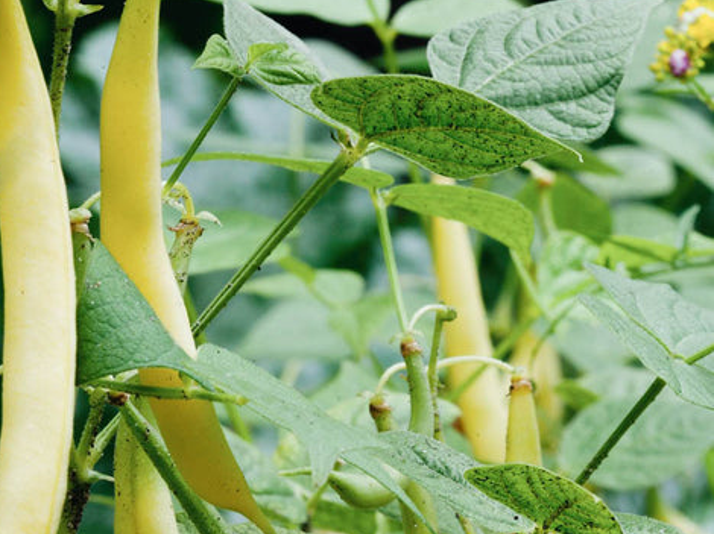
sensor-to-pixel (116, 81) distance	28.6 centimeters
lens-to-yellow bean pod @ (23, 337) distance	26.5 centimeters
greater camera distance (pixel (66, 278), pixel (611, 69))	pixel (611, 69)
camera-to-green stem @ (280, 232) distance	31.0 centimeters
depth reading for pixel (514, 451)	34.2 centimeters
